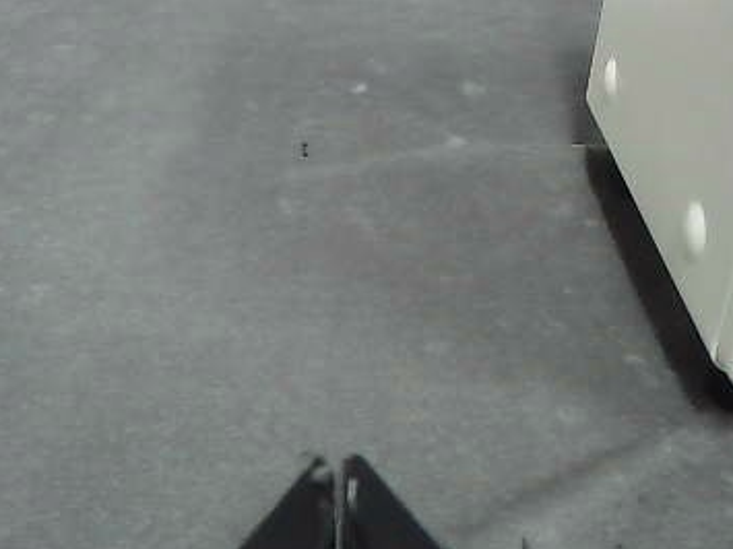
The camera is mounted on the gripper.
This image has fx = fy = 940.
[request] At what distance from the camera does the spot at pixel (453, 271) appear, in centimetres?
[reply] 36.8 cm
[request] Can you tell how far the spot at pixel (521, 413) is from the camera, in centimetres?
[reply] 30.2 cm
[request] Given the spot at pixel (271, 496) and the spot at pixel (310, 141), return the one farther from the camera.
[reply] the spot at pixel (310, 141)
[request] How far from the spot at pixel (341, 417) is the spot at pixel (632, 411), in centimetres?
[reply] 9.4 cm
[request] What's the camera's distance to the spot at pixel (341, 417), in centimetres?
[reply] 29.7 cm
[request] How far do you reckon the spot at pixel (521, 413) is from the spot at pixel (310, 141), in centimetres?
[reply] 20.9 cm
